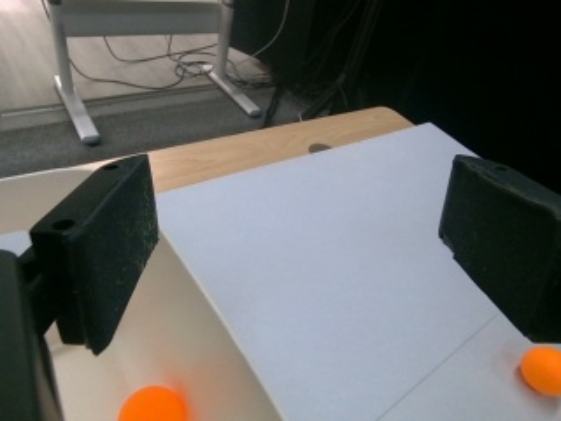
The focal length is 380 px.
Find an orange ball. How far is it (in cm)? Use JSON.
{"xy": [547, 365], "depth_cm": 32.5}
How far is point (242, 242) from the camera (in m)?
0.396
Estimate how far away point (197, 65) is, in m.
2.236
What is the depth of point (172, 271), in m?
0.195
